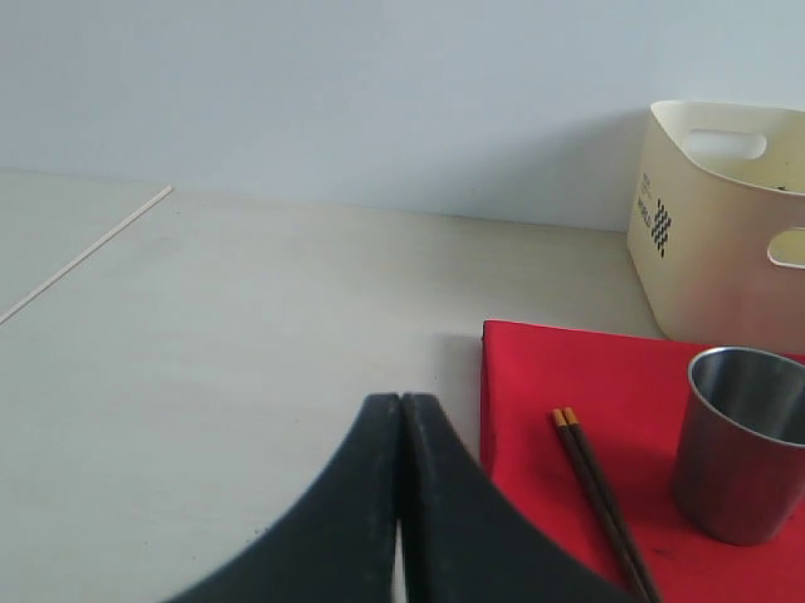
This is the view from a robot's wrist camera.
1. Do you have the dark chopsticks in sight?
Yes
